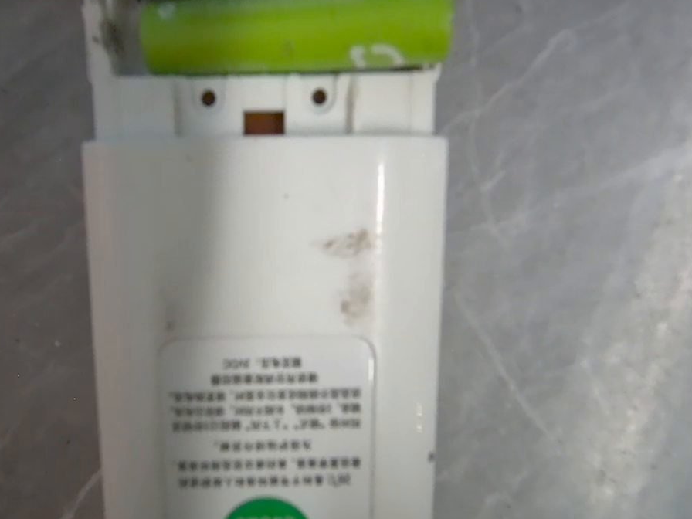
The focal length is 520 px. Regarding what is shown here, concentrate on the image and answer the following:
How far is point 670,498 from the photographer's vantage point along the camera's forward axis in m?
0.098

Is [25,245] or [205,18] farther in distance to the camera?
[25,245]

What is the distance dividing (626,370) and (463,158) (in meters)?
0.044

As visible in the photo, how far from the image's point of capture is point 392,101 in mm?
76

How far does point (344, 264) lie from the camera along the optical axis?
75 mm

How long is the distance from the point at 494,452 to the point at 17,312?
0.101m

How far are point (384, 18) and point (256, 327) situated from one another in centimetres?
4.4

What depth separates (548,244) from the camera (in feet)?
0.306

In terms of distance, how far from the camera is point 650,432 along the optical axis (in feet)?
0.318

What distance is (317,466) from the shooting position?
78mm

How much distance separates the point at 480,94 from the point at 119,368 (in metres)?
0.071

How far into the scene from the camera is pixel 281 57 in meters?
0.072

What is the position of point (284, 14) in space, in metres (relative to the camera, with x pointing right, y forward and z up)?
(-0.009, 0.071, 0.031)

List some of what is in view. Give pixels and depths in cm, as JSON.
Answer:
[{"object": "remote", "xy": [264, 250], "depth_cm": 7.3}]

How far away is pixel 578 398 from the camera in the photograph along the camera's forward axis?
0.097 meters

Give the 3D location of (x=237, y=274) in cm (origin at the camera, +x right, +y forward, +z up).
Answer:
(-1.6, 7.3, -0.2)

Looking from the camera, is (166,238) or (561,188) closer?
(166,238)
